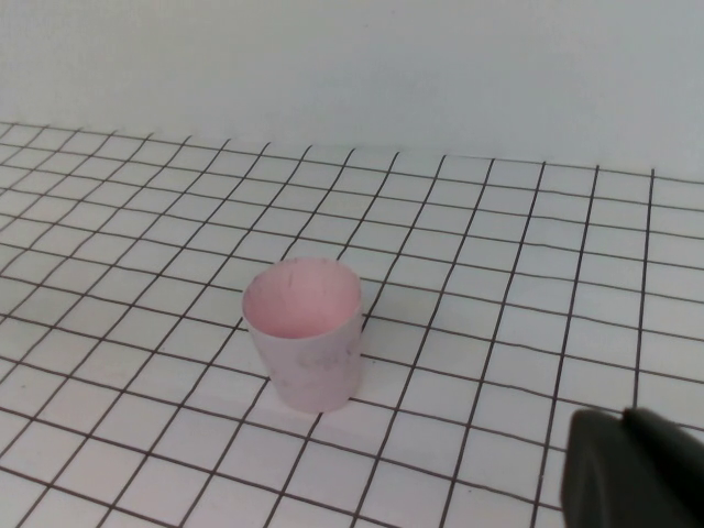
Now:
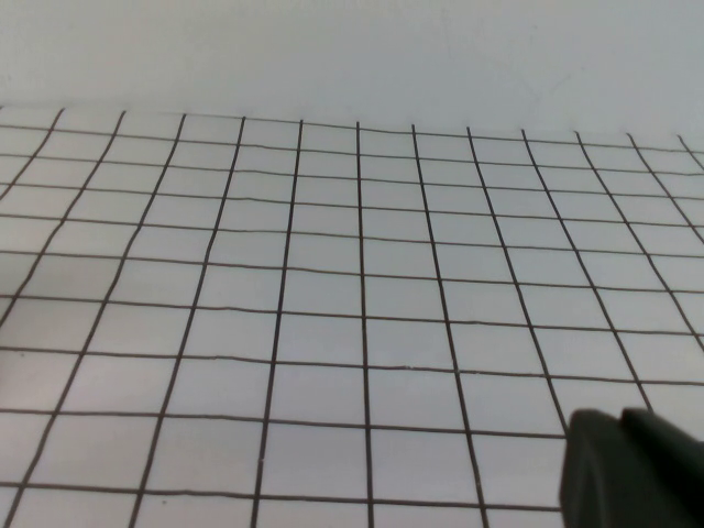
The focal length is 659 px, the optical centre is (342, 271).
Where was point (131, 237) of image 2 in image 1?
[447, 273]
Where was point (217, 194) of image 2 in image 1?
[516, 238]
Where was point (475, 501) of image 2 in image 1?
out of view
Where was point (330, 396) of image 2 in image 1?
hidden
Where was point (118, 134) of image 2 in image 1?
[438, 178]
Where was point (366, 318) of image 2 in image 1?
[640, 371]
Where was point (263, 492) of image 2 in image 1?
[541, 500]
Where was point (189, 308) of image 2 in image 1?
[490, 341]
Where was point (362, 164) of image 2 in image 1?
[652, 215]
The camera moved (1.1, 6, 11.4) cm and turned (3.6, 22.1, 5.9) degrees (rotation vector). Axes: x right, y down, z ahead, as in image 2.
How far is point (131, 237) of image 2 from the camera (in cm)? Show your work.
Same point in image 1: (447, 273)
Lens distortion: small
With the camera's turn undone = (447, 273) rotated by (-3.6, -22.1, -5.9) degrees = (191, 318)
Shift in y = 318 - 237 = 81 px
Pixels from centre = 318 - 271 = 47 px
Depth = (focal length * move down - pixels from centre * move ahead) / shift = (659 * 6 - 47 * 11.4) / 81 = (3954 - 535.8) / 81 = 3418.2 / 81 = 42.2 cm
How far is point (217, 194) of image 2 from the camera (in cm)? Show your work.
Same point in image 1: (516, 238)
Lens distortion: small
With the camera's turn undone = (516, 238) rotated by (-3.6, -22.1, -5.9) degrees = (256, 276)
Shift in y = 276 - 194 = 82 px
Pixels from centre = 276 - 271 = 5 px
Depth = (focal length * move down - pixels from centre * move ahead) / shift = (659 * 6 - 5 * 11.4) / 82 = (3954 - 57) / 82 = 3897 / 82 = 47.5 cm
